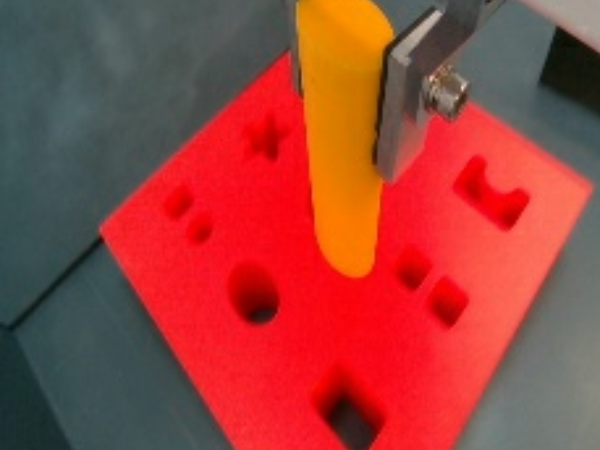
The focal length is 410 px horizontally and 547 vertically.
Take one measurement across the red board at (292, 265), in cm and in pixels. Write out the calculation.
Real size ≈ 23.8 cm
Edge pixels: (146, 183), (489, 376)
Size in pixels = √((489 - 146)² + (376 - 183)²) = 394 px
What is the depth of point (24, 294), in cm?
30.2
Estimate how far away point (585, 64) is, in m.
0.337
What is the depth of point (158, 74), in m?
0.351
